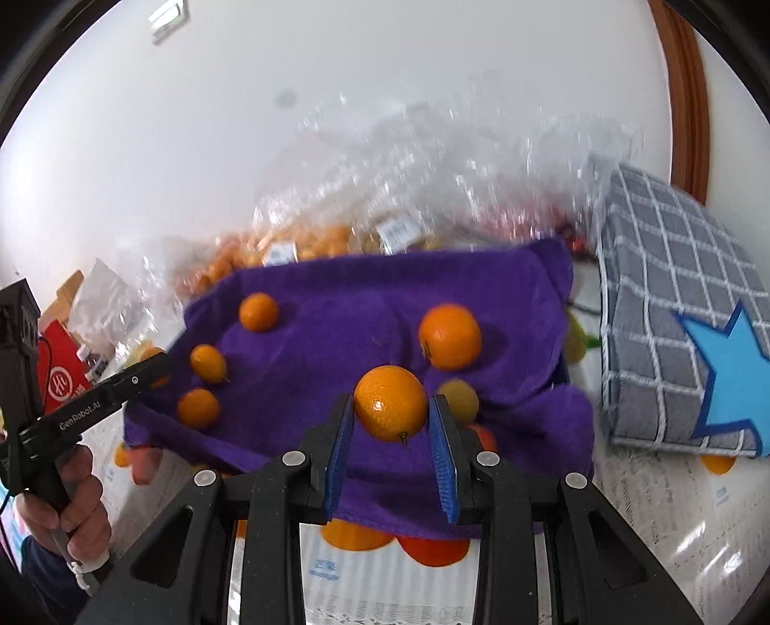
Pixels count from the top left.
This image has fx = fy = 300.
gripper opening for the orange at (389, 398) (cm): 3.2
the orange at (389, 398) range from camera (cm): 11.2
camera range to the purple towel at (351, 313) (cm): 26.5
